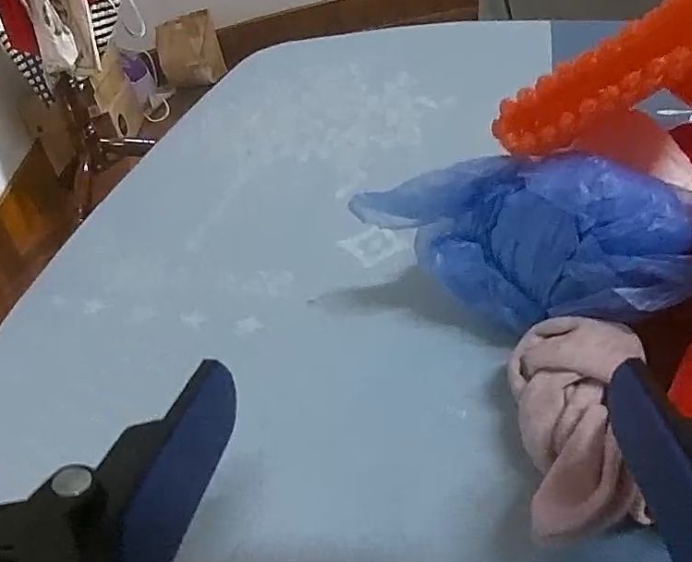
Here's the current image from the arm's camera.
[request] So how far away from us is pixel (459, 412) in this picture? Answer in m.
[reply] 0.181
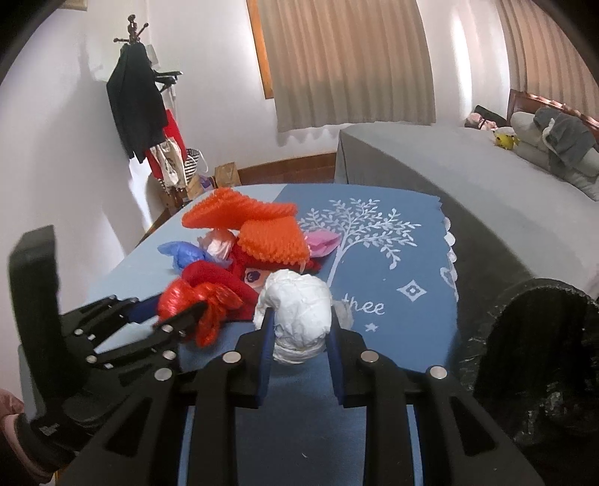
[request] So how far away from us is pixel (222, 163) in this picture? Answer in m.
[reply] 2.023
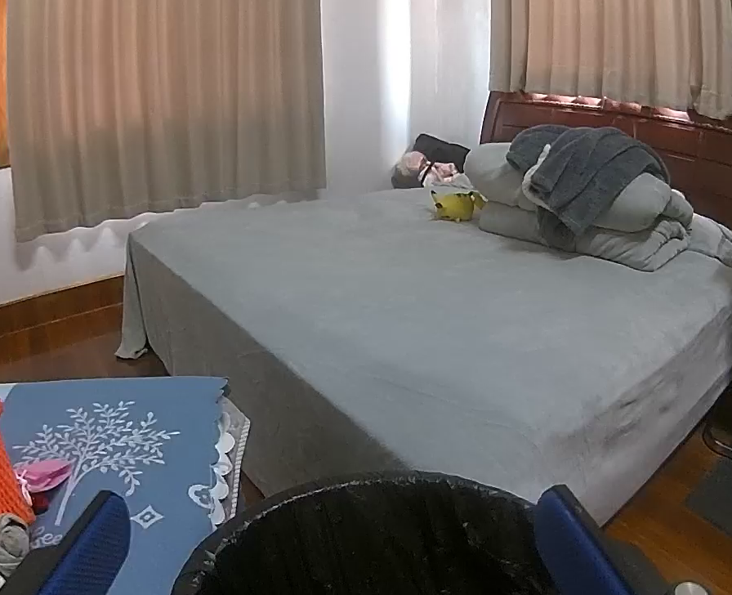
[request] So how far away from us is pixel (595, 364) in this picture? Answer in m.
[reply] 0.781
